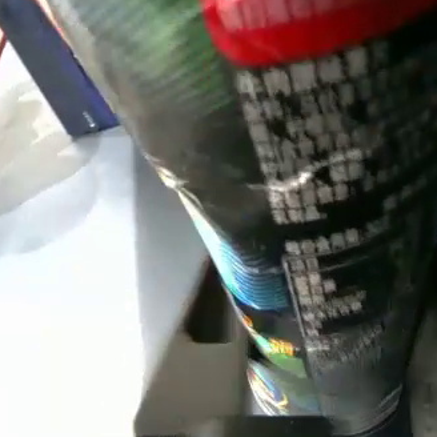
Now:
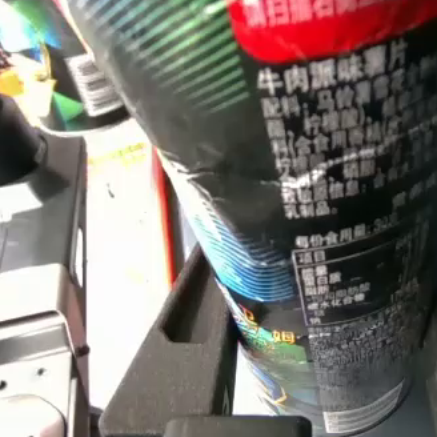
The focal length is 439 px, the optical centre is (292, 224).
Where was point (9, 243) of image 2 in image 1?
out of view
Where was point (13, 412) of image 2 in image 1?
out of view
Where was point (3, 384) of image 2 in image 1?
out of view
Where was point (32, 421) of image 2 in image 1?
out of view
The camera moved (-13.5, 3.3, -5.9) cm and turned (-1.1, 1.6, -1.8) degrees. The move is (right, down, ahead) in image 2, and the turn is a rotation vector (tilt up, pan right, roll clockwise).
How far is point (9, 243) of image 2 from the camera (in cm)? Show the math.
Match in image 1: out of view, so can't triangulate
Depth: about 41.8 cm
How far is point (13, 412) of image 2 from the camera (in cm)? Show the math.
Match in image 1: out of view, so can't triangulate
Depth: about 33.6 cm
